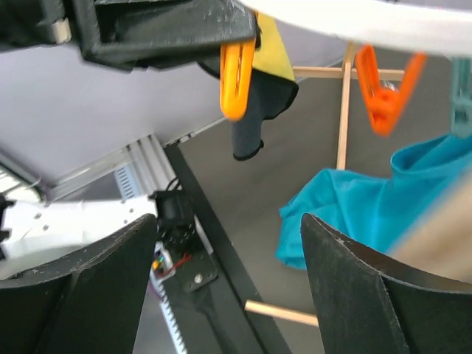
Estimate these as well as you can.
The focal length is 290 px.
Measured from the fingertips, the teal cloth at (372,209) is 421 mm away.
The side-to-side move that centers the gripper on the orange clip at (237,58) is 5 mm to the right.
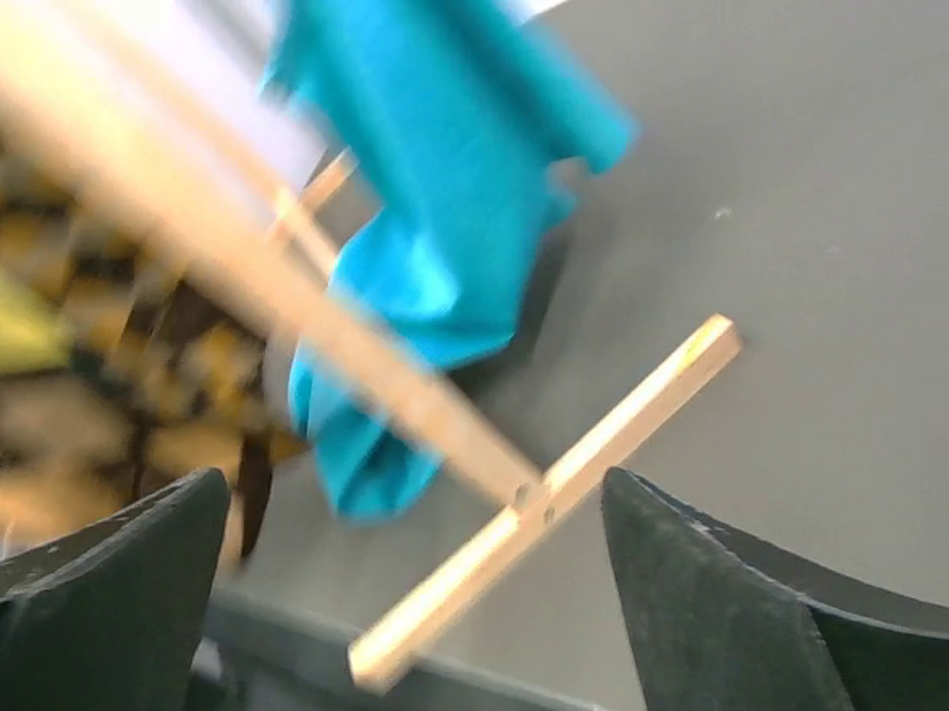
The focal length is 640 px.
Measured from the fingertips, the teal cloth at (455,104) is 247 mm away.
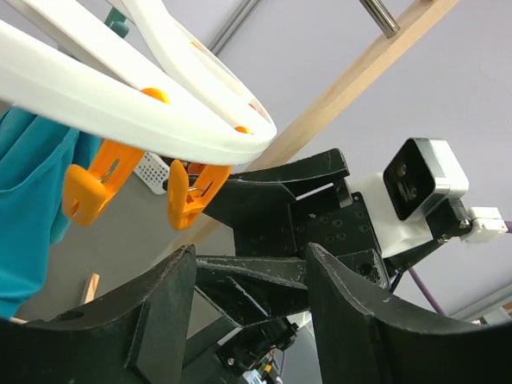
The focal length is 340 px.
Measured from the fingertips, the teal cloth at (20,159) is 346 mm away.
